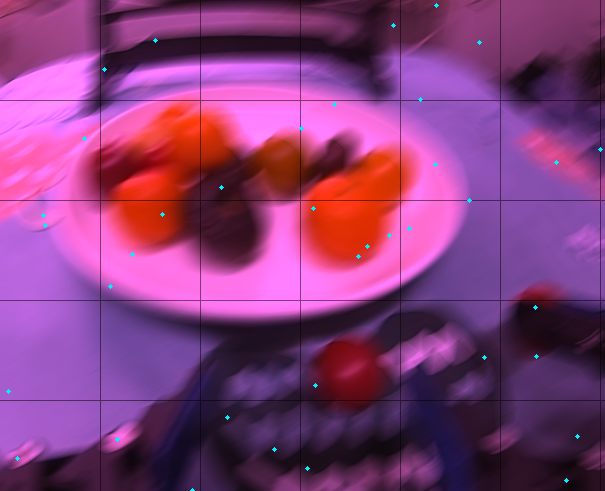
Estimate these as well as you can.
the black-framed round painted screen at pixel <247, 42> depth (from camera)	40 cm
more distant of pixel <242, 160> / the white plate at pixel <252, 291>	pixel <242, 160>
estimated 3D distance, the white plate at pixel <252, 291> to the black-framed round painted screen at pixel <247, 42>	36 cm
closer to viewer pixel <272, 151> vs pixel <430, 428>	pixel <430, 428>
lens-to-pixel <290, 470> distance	12 cm
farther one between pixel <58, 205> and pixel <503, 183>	pixel <503, 183>
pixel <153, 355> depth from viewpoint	14 cm
